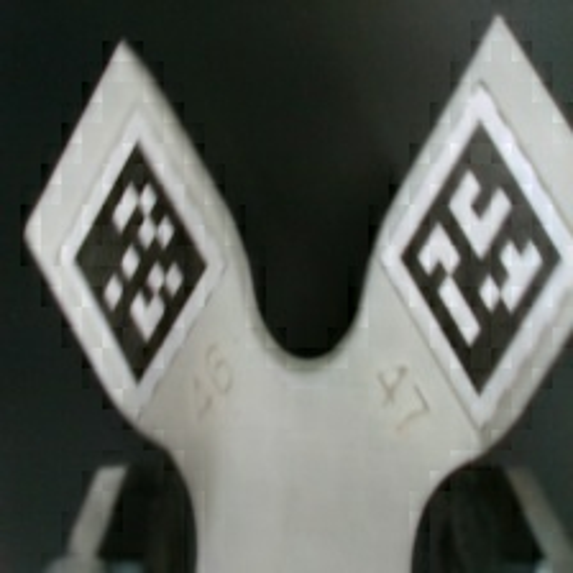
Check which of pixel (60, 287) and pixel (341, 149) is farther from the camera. pixel (341, 149)
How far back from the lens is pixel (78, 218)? approx. 8.4 cm
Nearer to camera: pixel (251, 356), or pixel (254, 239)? pixel (251, 356)
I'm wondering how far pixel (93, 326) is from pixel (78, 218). approx. 1.3 cm
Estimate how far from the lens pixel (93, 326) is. approx. 8.3 cm
